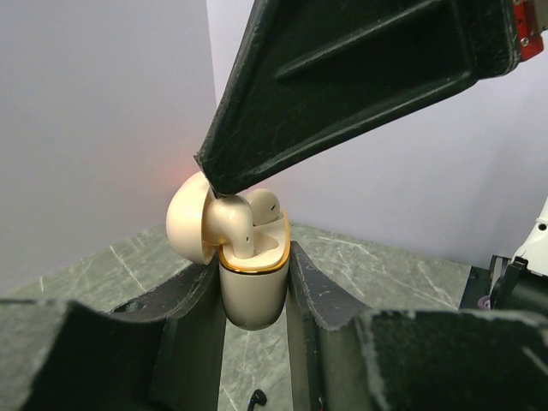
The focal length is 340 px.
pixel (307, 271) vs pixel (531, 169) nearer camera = pixel (307, 271)
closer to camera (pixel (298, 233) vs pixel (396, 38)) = pixel (396, 38)
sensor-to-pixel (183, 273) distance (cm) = 10.2
